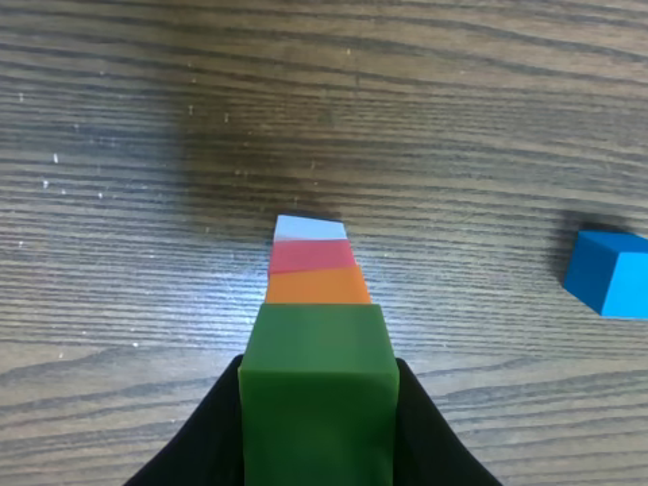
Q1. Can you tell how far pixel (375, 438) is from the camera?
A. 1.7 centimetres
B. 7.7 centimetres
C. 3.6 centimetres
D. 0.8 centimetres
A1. B

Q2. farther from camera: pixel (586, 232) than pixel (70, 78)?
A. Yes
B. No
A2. A

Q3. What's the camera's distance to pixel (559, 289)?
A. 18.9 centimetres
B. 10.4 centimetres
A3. A

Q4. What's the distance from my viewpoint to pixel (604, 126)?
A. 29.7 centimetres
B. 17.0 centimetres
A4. B

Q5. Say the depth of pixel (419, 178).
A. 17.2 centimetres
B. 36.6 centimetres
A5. A

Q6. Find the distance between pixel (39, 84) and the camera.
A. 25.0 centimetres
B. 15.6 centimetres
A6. B

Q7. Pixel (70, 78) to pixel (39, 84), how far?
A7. 1.1 centimetres

